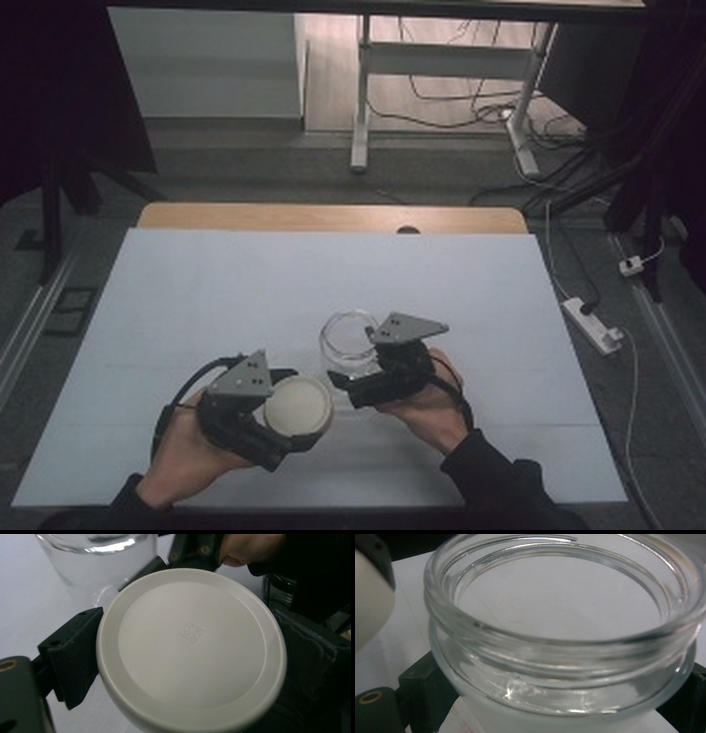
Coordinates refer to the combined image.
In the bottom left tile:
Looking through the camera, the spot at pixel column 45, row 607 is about 24.6cm away.
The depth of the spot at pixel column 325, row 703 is 6.6cm.
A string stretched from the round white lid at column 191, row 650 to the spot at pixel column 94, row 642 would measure 4.3cm.
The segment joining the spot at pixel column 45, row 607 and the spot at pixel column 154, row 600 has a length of 23.2cm.
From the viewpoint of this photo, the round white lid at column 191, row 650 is 7.6cm away.
